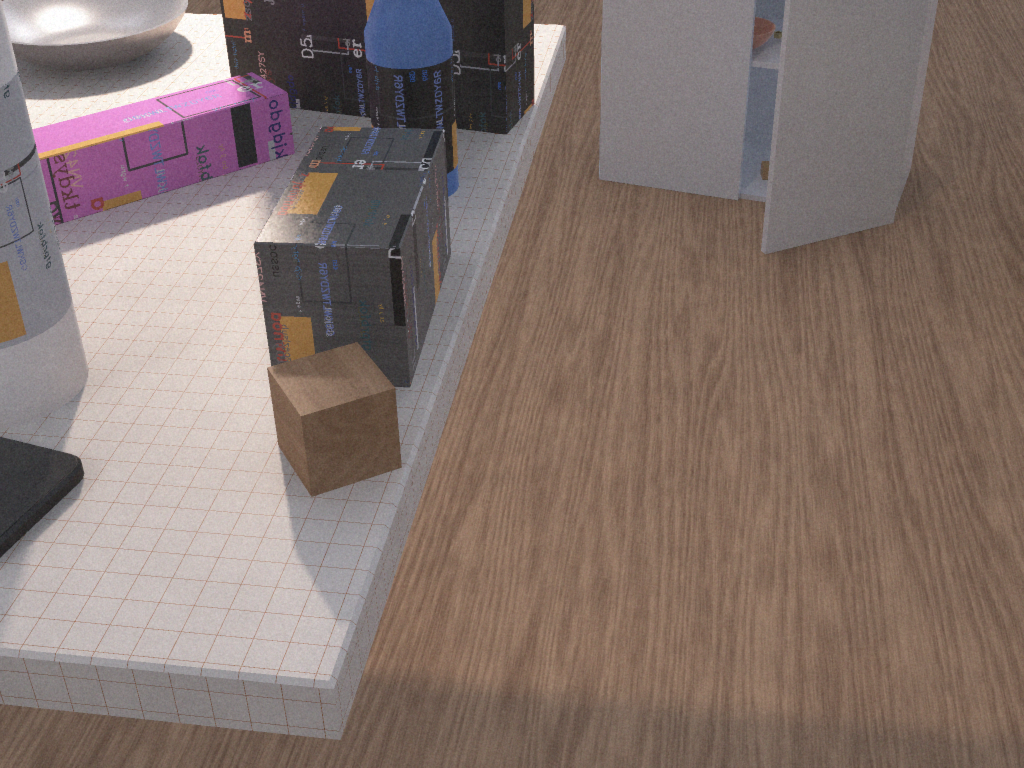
depth separation the cube at (335, 418) to the box at (162, 144):
24.7 cm
spatial distance the bowl at (89, 27) to the cube at (335, 418):
64.1 cm
camera depth of the spot at (442, 55):
73.4 cm
